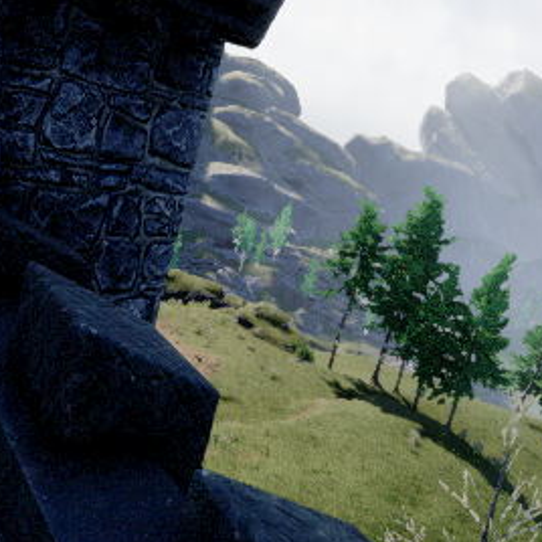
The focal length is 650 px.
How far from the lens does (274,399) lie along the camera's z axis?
37.7 metres

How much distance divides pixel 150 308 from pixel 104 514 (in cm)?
563

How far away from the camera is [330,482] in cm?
2675

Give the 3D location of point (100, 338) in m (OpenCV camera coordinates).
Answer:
(-1.12, 0.43, 4.20)

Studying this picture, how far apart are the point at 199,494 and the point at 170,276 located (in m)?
55.0

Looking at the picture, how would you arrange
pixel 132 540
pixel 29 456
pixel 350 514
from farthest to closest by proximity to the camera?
pixel 350 514, pixel 29 456, pixel 132 540

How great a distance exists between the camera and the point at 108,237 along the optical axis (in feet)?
27.4

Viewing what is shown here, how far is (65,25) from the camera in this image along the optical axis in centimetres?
683

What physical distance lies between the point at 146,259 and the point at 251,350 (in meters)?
35.6

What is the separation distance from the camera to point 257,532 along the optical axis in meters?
2.66

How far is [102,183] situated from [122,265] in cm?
128

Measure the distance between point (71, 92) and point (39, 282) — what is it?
323 centimetres

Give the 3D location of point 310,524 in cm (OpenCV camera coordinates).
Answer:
(18, 122, 324)

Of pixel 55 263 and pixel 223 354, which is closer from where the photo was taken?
pixel 55 263

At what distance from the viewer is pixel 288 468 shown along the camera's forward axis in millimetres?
27258

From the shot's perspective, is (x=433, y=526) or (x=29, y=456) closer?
(x=29, y=456)

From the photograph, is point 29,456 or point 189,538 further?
point 29,456

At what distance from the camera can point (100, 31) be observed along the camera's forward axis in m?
7.18

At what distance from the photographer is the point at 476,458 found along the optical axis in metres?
33.5

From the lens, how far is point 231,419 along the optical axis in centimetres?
3359

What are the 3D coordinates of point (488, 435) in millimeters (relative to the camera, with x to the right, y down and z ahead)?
(13724, 10321, 42731)

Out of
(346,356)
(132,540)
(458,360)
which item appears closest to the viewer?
(132,540)

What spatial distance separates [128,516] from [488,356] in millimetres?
36809
